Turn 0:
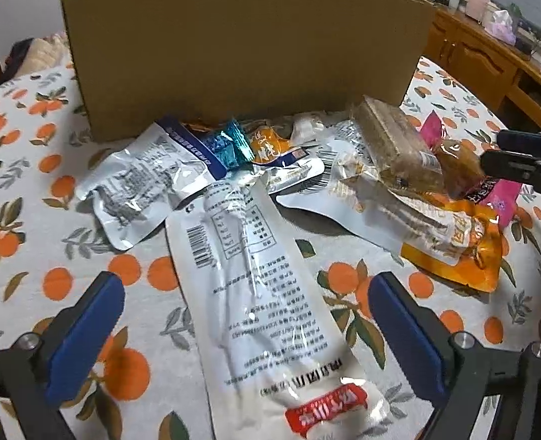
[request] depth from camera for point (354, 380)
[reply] 5.1 inches
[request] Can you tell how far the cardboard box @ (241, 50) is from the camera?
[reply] 7.5 inches
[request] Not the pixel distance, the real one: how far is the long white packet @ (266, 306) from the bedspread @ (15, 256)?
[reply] 6.2 inches
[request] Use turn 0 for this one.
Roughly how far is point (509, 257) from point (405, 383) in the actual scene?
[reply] 5.7 inches
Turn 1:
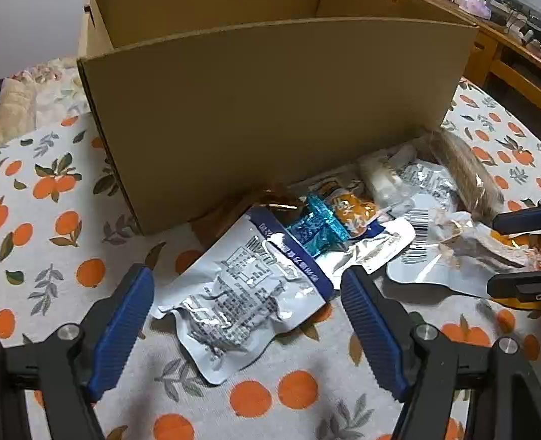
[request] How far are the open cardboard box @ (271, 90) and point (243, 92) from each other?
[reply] 0.6 inches
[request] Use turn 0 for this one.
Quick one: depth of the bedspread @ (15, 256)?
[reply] 5.7 inches
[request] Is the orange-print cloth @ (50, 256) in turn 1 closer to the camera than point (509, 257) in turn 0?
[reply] yes
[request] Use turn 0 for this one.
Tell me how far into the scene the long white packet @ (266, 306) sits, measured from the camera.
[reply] 5.5 inches
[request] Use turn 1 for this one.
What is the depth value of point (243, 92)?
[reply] 5.4 inches
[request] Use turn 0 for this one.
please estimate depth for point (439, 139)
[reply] 8.9 inches
